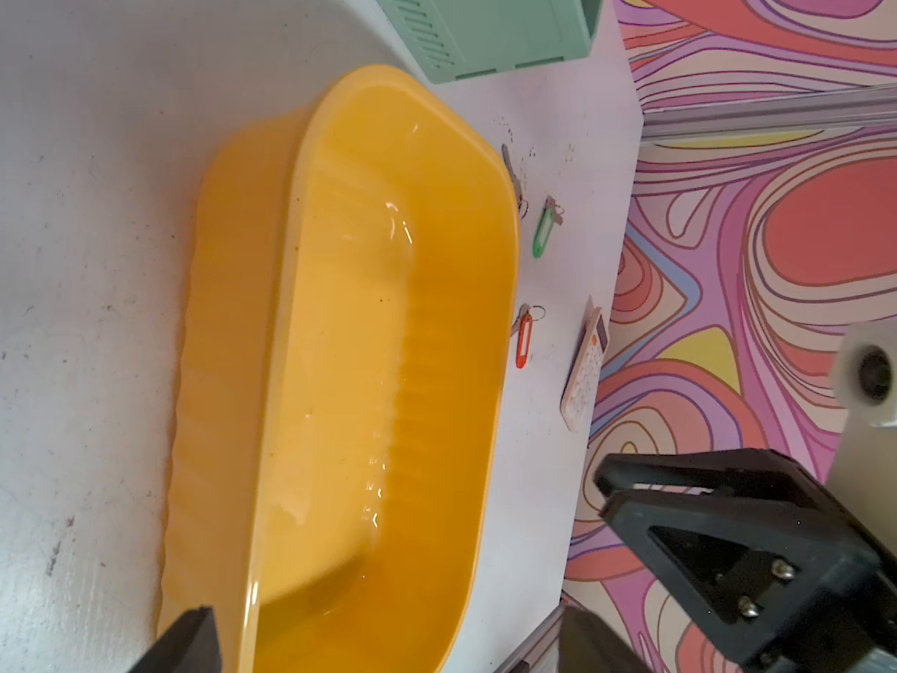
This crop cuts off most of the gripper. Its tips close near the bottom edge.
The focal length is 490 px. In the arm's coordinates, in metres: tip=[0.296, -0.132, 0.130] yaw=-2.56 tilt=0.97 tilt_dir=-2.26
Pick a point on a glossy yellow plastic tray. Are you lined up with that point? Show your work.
Glossy yellow plastic tray: at (355, 261)
Where the gripper would land, going straight down: (94, 476)
Error right in the picture: about 0.131 m
Error up in the picture: about 0.061 m
Picture right, in the arm's axes = (cos(yaw), sin(yaw)) = (cos(-2.56), sin(-2.56)) = (-0.836, -0.549)
Picture up, in the arm's axes = (-sin(yaw), cos(yaw)) = (0.549, -0.836)
Move = error right * picture right + error up * picture up = 0.131 * (-0.836, -0.549) + 0.061 * (0.549, -0.836) = (-0.076, -0.123) m
New position = tip + move = (0.296, -0.132) + (-0.076, -0.123) = (0.220, -0.255) m
Distance to move = sqrt((-0.076)^2 + (-0.123)^2) = 0.145 m
Lined up (within 0.02 m)? 0.145 >= 0.02, so no
